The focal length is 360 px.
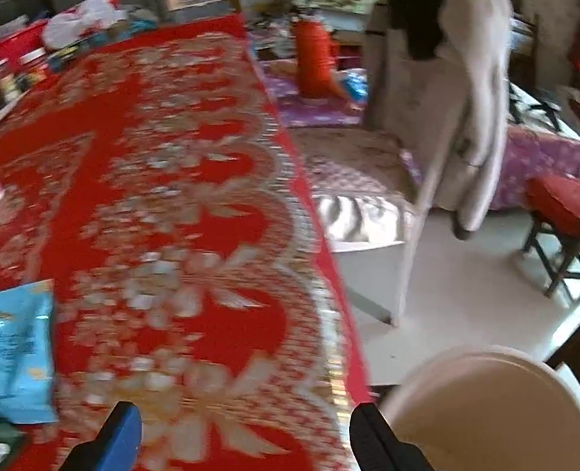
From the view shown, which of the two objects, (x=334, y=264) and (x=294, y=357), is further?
(x=334, y=264)

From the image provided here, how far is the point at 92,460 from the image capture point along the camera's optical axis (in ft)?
0.222

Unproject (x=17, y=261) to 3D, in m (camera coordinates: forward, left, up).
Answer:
(0.314, 0.291, -0.013)

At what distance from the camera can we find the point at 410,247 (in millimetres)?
925

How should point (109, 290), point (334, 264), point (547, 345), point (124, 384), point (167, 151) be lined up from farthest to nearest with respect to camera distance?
point (547, 345) > point (167, 151) > point (334, 264) > point (109, 290) > point (124, 384)

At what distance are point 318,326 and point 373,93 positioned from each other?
3.268ft

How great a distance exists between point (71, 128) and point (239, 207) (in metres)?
0.462

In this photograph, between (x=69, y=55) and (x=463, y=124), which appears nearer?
(x=463, y=124)

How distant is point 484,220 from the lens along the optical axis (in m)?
1.501

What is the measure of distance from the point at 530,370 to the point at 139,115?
651mm

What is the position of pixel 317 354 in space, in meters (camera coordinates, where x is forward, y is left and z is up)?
(0.227, -0.019, -0.077)

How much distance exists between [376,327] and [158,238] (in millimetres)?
939

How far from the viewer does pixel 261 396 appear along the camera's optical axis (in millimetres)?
206

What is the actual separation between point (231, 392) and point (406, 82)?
0.887 m

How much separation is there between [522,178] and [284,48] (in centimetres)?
169.1

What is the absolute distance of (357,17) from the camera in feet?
8.341

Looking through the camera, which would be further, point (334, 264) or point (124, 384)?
point (334, 264)

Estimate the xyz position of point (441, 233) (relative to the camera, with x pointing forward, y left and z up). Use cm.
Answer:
(142.9, -63.2, 3.2)

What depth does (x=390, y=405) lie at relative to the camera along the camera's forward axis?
0.277 metres

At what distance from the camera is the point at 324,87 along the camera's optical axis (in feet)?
4.236

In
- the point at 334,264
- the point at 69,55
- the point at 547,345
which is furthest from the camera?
the point at 547,345

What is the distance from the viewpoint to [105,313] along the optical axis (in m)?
0.258

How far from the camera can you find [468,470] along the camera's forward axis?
397 mm
